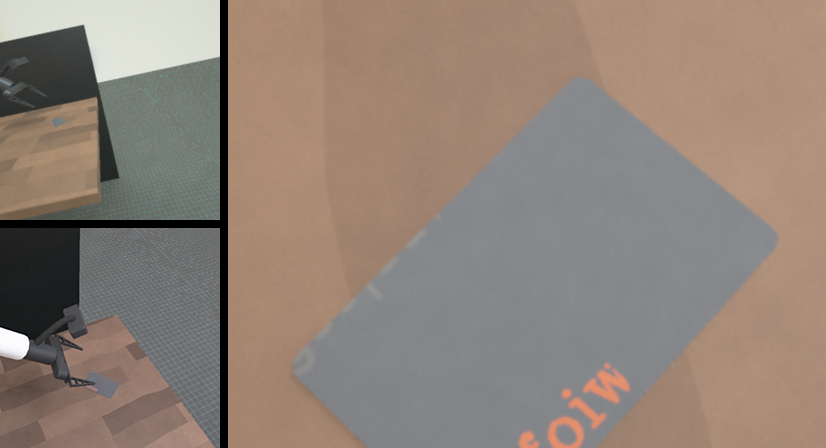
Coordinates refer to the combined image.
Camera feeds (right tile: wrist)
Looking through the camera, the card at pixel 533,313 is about 24.2 cm away.
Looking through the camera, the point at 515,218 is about 24.8 cm away.
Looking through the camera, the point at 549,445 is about 23.4 cm away.
